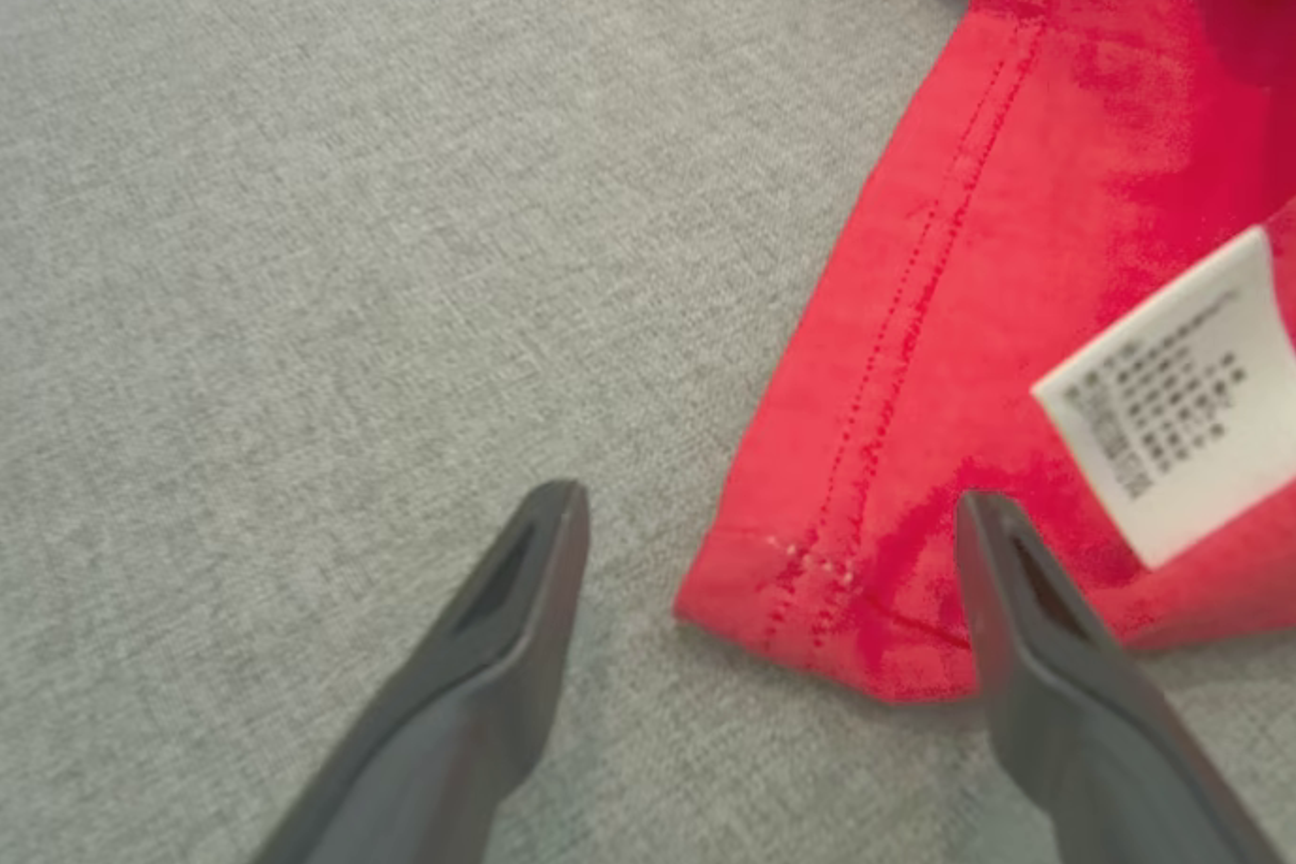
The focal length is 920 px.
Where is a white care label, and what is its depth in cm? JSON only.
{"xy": [1189, 411], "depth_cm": 9.8}
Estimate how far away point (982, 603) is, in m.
0.094
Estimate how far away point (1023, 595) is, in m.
0.089
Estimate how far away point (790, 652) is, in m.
0.114
